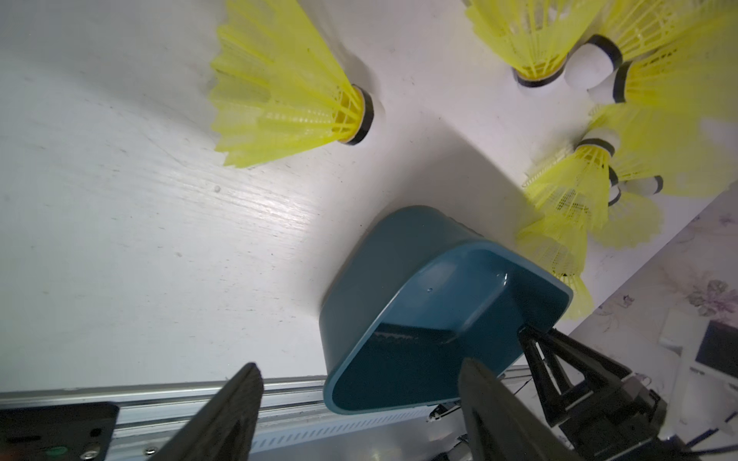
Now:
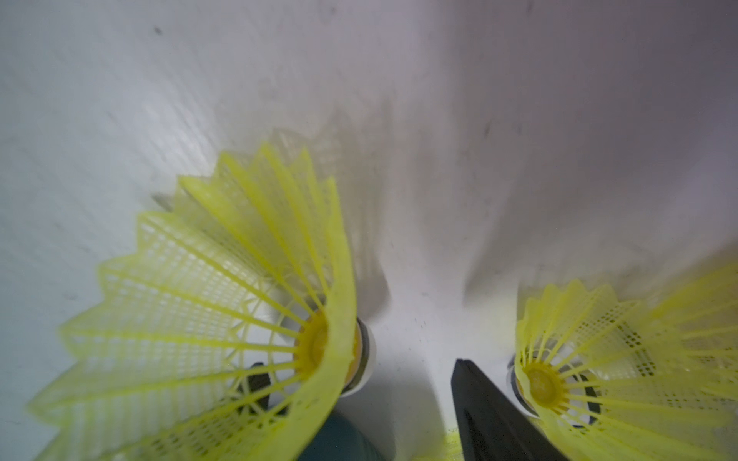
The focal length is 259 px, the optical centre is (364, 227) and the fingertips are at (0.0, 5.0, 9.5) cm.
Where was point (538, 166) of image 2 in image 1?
out of view
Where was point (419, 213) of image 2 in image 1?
out of view
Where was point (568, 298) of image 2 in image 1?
out of view
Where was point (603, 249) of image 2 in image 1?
out of view
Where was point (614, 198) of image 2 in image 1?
out of view
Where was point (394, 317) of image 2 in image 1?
[388, 87]
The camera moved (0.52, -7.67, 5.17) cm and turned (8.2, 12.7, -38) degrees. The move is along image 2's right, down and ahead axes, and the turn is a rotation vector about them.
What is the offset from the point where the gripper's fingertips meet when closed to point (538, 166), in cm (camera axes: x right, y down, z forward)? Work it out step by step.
Match in image 1: out of view, so can't triangulate
Depth by eye ≈ 7.6 cm
Right of the camera = (x − centre x) × depth ÷ focal length = (538 − 364) × 7.6 ÷ 259 = 5.1 cm
Down from the camera = (y − centre y) × depth ÷ focal length = (166 − 227) × 7.6 ÷ 259 = -1.8 cm
Offset = (right, down, depth) − fingertips = (5.1, -1.8, 7.6) − (0.0, 5.0, 9.5) = (5.1, -6.8, -1.9) cm
Between the fingers? no
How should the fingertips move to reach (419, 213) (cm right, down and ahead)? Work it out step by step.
Match in image 1: out of view, so can't triangulate
Depth by eye ≈ 8.0 cm
Right of the camera = (x − centre x) × depth ÷ focal length = (419 − 364) × 8.0 ÷ 259 = 1.7 cm
Down from the camera = (y − centre y) × depth ÷ focal length = (213 − 227) × 8.0 ÷ 259 = -0.4 cm
Offset = (right, down, depth) − fingertips = (1.7, -0.4, 8.0) − (0.0, 5.0, 9.5) = (1.7, -5.4, -1.5) cm
Between the fingers? no
